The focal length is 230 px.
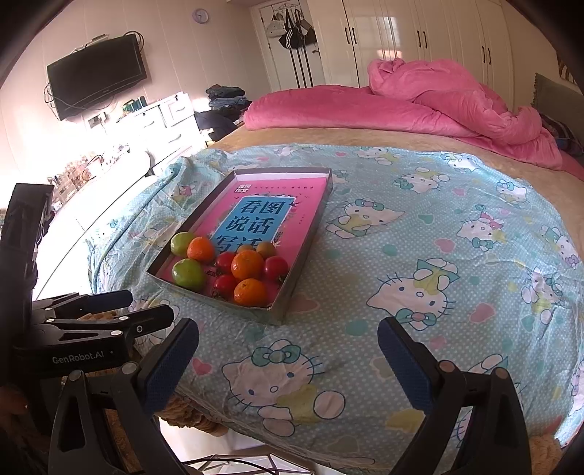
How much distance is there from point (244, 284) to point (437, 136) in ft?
2.528

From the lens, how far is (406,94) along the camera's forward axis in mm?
638

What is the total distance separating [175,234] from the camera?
1.146ft

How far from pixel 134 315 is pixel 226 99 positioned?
234.1 centimetres

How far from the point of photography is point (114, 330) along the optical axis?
101 millimetres

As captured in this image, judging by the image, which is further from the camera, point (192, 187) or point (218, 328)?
point (192, 187)

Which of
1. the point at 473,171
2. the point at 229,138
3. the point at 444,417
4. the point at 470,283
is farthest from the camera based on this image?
the point at 229,138

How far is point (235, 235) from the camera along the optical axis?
0.357 m

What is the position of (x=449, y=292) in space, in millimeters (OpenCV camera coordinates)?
(195, 45, 222)

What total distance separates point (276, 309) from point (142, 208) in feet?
1.809

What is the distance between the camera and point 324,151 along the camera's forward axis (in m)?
0.541

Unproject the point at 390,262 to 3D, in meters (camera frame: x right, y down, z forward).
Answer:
(0.132, 0.009, 0.273)

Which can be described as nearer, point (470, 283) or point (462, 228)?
point (470, 283)

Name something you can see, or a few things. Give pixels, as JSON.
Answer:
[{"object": "wall-mounted TV", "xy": [97, 77]}, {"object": "tray", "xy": [294, 262]}]

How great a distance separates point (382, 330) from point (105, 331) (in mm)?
152

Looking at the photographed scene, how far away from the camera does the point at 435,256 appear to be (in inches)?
10.32

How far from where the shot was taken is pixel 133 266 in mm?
354

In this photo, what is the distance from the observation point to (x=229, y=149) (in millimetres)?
713
